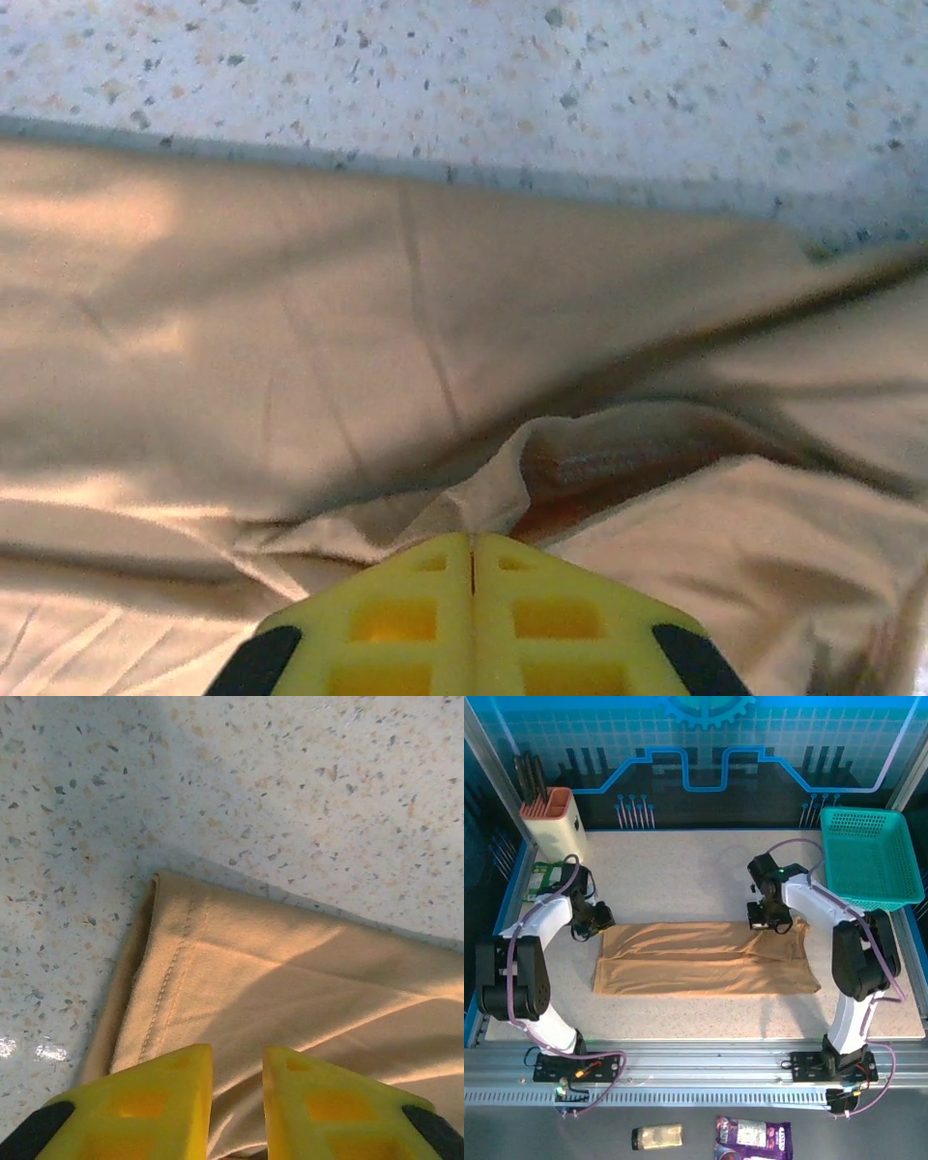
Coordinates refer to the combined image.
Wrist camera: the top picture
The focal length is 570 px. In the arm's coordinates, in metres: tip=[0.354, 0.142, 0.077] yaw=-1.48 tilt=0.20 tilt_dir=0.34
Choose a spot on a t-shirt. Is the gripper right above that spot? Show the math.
T-shirt: at (291, 333)
Spot straight below the gripper: (483, 428)
Error right in the picture ≈ -0.050 m
Error up in the picture ≈ 0.025 m
Picture right, in the arm's axes = (cos(yaw), sin(yaw)) = (cos(-1.48), sin(-1.48)) = (0.091, -0.996)
Picture up, in the arm's axes = (-sin(yaw), cos(yaw)) = (0.996, 0.091)
Move = error right * picture right + error up * picture up = -0.050 * (0.091, -0.996) + 0.025 * (0.996, 0.091) = (0.020, 0.052) m
Goal = tip + move = (0.354, 0.142) + (0.020, 0.052) = (0.374, 0.194) m
Length of the move = sqrt(0.020^2 + 0.052^2) = 0.056 m
Lined up (within 0.02 m)? 0.056 >= 0.02, so no
